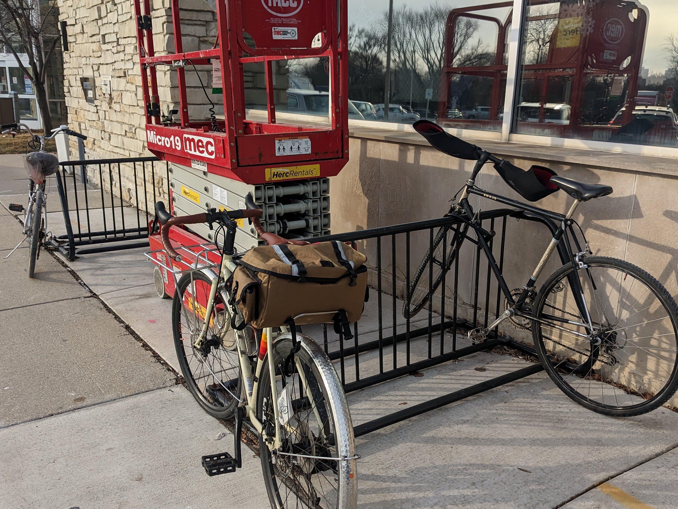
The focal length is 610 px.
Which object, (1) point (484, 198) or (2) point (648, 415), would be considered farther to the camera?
(1) point (484, 198)

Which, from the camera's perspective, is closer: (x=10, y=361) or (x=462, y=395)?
(x=462, y=395)

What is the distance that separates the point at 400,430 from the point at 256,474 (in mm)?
794

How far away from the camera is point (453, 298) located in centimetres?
435

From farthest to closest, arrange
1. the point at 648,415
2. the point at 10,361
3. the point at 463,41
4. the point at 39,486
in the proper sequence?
the point at 463,41 > the point at 10,361 > the point at 648,415 > the point at 39,486

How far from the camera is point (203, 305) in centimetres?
351

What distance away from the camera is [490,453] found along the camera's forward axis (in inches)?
117

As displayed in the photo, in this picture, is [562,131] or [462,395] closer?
[462,395]

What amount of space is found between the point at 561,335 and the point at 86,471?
2.87 m

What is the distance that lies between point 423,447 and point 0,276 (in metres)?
4.60

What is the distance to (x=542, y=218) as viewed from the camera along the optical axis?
3379 mm

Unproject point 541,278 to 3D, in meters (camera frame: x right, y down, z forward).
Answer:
(1.31, 0.16, 3.97)

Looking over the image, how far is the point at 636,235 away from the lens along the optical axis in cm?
339

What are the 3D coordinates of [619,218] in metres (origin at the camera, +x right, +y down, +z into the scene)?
(1.59, -0.20, 3.46)

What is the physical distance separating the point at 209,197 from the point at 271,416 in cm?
255

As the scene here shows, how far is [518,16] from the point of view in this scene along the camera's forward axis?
4354 mm

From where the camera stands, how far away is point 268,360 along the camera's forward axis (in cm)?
235

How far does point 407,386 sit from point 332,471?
4.85 ft

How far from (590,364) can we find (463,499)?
1.29 meters

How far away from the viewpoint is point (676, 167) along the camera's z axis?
3.17m

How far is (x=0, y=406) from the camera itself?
3495 millimetres

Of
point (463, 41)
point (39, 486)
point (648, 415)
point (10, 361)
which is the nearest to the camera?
point (39, 486)

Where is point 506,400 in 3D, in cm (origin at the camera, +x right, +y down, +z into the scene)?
(96, 84, 348)
